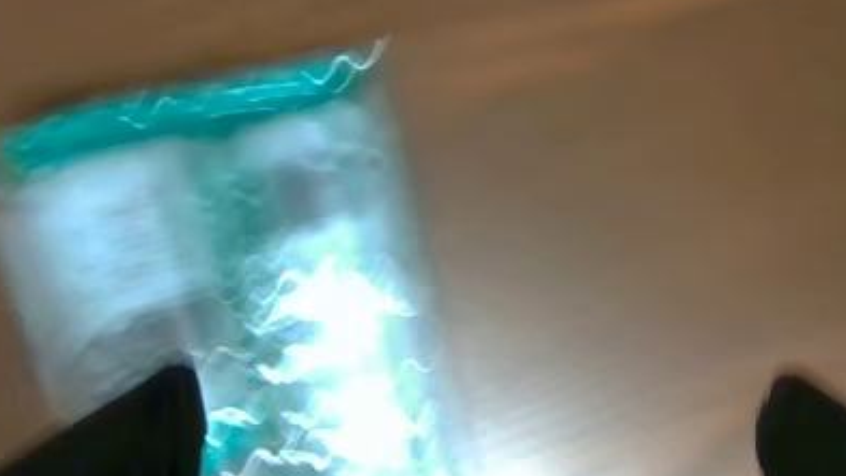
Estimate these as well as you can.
The distance separating the green packet at (201,220) from the fingertips is 21 centimeters.
